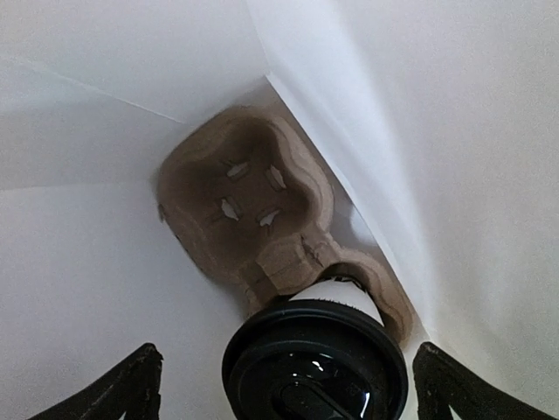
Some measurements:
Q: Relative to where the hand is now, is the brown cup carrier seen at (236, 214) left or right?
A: Left.
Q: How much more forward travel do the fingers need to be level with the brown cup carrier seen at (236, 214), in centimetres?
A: About 15.6 cm.
